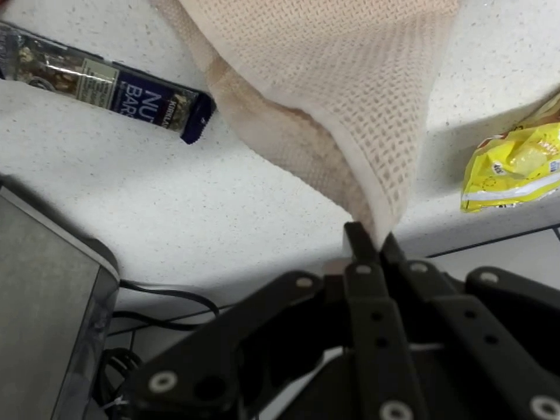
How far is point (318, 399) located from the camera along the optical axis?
0.082 m

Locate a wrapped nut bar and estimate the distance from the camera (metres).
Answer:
(100, 84), 0.308 metres

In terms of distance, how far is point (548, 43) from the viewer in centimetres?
32.2

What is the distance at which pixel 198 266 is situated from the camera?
54.0cm

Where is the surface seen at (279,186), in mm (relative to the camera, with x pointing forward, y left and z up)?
(433, 1, 24)

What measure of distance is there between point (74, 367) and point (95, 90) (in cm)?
25.7

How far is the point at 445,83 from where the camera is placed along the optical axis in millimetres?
345

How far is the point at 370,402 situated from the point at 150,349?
24.96 inches

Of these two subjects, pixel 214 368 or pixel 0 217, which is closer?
pixel 214 368

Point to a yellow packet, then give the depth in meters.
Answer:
(543, 145), 0.317 meters

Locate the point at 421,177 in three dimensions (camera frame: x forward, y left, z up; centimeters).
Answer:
(43.5, -14.6, 3.3)

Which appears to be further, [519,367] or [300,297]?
[300,297]

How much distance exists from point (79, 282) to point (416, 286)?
0.398 m

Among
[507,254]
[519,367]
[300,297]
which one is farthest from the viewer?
[507,254]

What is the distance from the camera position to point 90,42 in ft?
0.990

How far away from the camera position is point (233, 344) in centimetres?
9.5

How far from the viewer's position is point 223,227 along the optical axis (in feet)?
1.576

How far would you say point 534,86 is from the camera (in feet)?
1.158

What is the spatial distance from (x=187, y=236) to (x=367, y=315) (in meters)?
0.414
